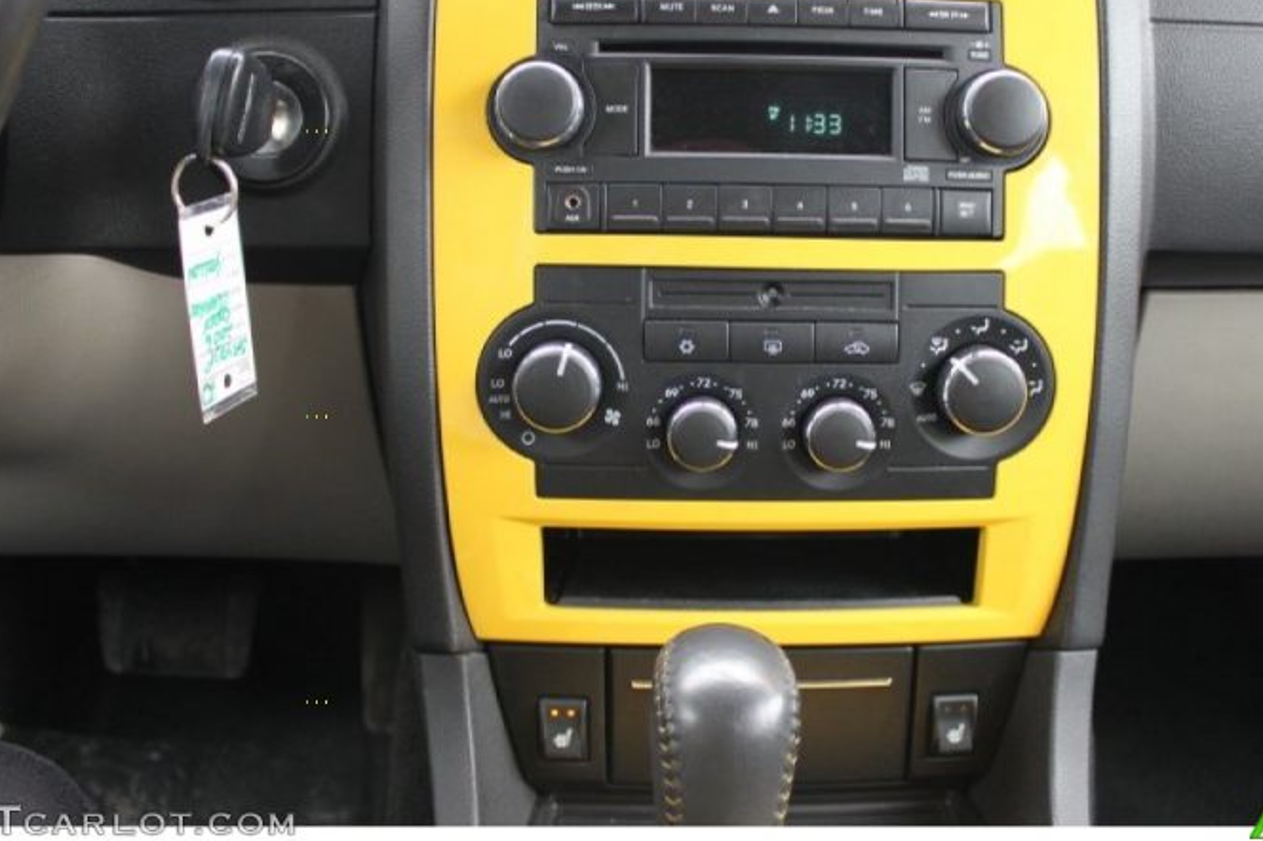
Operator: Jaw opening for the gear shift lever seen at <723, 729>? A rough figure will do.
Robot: roughly 5cm
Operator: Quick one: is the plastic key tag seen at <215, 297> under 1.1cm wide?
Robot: no
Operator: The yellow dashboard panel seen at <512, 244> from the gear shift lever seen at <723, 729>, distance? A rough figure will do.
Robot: roughly 20cm
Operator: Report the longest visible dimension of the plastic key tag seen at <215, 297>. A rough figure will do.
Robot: roughly 10cm
